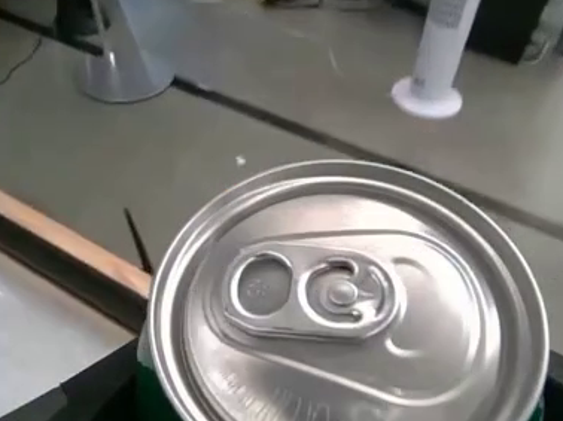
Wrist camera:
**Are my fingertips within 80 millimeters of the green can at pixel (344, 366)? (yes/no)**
yes

